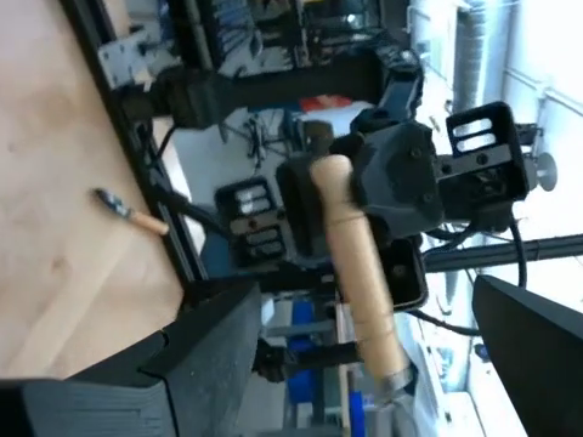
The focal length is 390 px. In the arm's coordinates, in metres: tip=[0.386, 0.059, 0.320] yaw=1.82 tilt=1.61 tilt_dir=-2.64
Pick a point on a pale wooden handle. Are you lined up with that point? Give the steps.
Pale wooden handle: at (347, 231)
Where the gripper would land if it went straight down: left of the picture
Error right in the picture ≈ -0.007 m, ignoring height (the point only appears right of the landing spot because of the viewpoint)
Error up in the picture ≈ 0.082 m
Picture right, in the arm's axes = (cos(yaw), sin(yaw)) = (cos(1.82), sin(1.82)) = (-0.247, 0.969)
Picture up, in the arm's axes = (-sin(yaw), cos(yaw)) = (-0.969, -0.247)
Move = error right * picture right + error up * picture up = -0.007 * (-0.247, 0.969) + 0.082 * (-0.969, -0.247) = (-0.078, -0.027) m
Target = tip + move = (0.386, 0.059) + (-0.078, -0.027) = (0.308, 0.032) m
Length of the move = sqrt((-0.078)^2 + (-0.027)^2) = 0.083 m
Lined up (within 0.02 m)? 0.083 >= 0.02, so no
